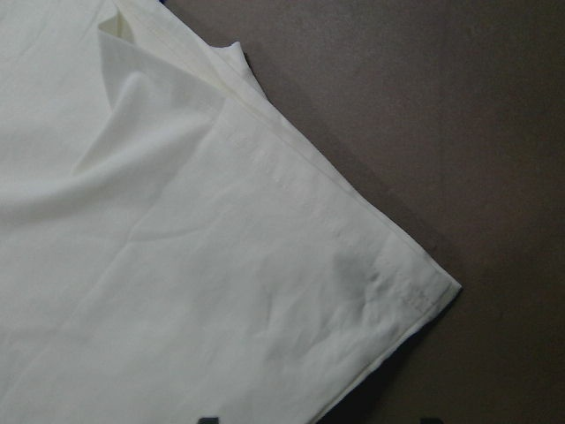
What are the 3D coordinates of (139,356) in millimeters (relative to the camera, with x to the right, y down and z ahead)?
(-86, 87, 245)

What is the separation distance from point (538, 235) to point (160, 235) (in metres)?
0.204

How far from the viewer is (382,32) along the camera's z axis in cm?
22.5

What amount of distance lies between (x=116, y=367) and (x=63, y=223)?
11.0cm

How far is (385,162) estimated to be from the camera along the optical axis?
0.213m

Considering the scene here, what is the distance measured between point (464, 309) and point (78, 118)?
0.285 metres

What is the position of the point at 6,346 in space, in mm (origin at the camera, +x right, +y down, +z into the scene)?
(-197, 97, 288)

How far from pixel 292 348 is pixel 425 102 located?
143 mm

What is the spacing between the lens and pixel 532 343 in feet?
0.568

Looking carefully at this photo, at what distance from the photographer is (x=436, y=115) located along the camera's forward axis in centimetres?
20.6

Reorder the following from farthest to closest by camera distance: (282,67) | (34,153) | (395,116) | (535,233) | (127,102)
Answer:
1. (34,153)
2. (127,102)
3. (282,67)
4. (395,116)
5. (535,233)

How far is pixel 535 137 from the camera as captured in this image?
7.32 inches

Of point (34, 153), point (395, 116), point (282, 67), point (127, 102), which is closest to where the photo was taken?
point (395, 116)

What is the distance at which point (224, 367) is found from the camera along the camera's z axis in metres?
0.223

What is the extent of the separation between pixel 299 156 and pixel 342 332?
95 millimetres

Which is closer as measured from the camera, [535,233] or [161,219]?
[535,233]

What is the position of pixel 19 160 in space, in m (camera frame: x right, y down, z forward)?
(-0.206, -0.039, 0.318)

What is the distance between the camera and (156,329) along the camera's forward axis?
24.4cm

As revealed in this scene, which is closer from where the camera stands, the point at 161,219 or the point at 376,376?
the point at 376,376

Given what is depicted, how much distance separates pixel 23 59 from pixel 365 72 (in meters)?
0.296

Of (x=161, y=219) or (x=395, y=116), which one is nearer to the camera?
(x=395, y=116)

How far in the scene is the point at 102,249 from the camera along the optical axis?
271 mm

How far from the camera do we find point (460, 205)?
195mm
